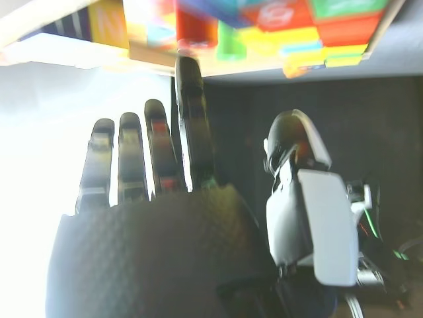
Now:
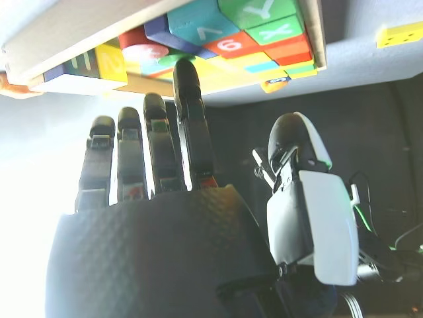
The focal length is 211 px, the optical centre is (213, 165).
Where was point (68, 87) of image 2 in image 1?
[52, 51]
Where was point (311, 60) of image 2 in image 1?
[365, 44]
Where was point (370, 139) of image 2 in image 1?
[385, 136]
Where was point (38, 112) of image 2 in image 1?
[26, 76]
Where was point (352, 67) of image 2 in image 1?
[387, 56]
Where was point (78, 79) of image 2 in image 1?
[63, 40]
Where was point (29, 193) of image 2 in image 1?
[17, 167]
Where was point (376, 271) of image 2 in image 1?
[381, 282]
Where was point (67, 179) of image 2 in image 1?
[60, 154]
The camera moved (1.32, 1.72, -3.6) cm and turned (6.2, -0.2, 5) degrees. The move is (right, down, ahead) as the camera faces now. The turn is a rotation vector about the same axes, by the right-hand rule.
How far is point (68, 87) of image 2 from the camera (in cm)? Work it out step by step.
Match in image 1: (52, 51)
Lens distortion: too large to triangulate
Estimated depth ≈ 18.9 cm
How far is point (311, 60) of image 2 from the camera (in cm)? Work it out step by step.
Match in image 1: (365, 44)
Lens distortion: too large to triangulate
Estimated depth ≈ 19.6 cm
